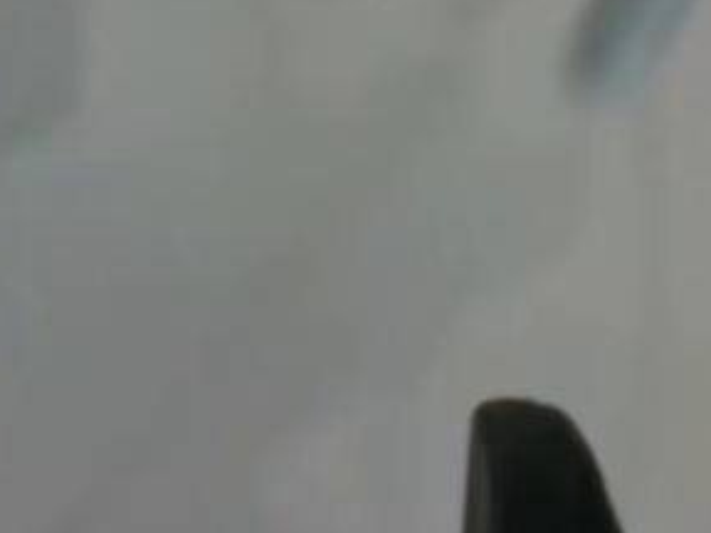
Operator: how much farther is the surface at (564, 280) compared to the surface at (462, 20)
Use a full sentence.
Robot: From the camera, the surface at (564, 280) is more distant than the surface at (462, 20) by 4.9 centimeters.
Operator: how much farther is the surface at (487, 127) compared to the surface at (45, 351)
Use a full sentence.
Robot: From the camera, the surface at (487, 127) is more distant than the surface at (45, 351) by 4.9 centimeters.
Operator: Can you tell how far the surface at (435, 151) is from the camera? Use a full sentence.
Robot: The distance between the lens and the surface at (435, 151) is 25.1 centimeters.
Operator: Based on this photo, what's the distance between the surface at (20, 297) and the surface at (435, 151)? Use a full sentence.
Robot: Going straight from the surface at (20, 297) to the surface at (435, 151) covers 8.0 centimeters.
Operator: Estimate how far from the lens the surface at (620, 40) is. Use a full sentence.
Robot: The surface at (620, 40) sits 27.5 centimeters from the camera.
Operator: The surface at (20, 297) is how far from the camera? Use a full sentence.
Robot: The image puts the surface at (20, 297) at a depth of 20.2 centimeters.
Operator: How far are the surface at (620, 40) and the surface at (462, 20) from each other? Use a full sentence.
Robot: Going straight from the surface at (620, 40) to the surface at (462, 20) covers 4.4 centimeters.
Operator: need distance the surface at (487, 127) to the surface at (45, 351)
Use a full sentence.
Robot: The actual distance between the surface at (487, 127) and the surface at (45, 351) is close to 8.9 centimeters.
